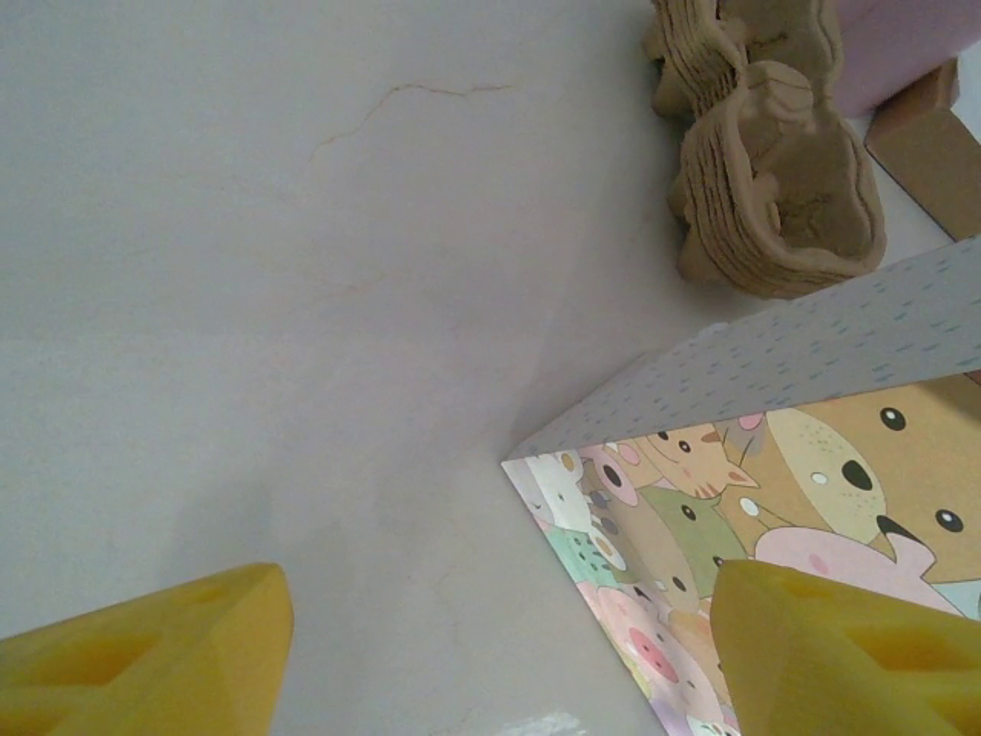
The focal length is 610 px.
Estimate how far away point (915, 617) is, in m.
0.070
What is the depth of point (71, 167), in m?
0.241
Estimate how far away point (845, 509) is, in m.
0.137
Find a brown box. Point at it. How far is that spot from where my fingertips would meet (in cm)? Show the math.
Where the fingertips would meet: pixel (501, 591), depth ≈ 9.4 cm
Brown box: pixel (917, 137), depth ≈ 42.8 cm
Forward = object depth − fingertip depth = 42.8 − 9.4 = 33.4 cm
Right of the fingertips ≈ 30.4 cm
Down from the fingertips ≈ -20.0 cm
Straight-line distance = √(forward² + right² + down²) = √(33.4² + 30.4² + (-20.0)²) = 49.4 cm
